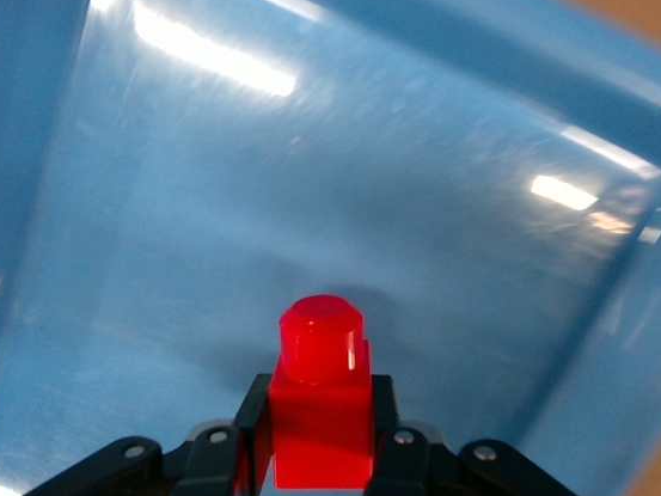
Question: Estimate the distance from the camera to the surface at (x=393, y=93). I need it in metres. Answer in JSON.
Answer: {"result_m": 0.157}

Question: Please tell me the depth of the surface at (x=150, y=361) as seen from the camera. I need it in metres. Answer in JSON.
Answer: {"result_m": 0.186}

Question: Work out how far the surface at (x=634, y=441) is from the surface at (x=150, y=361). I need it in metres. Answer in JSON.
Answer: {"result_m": 0.187}

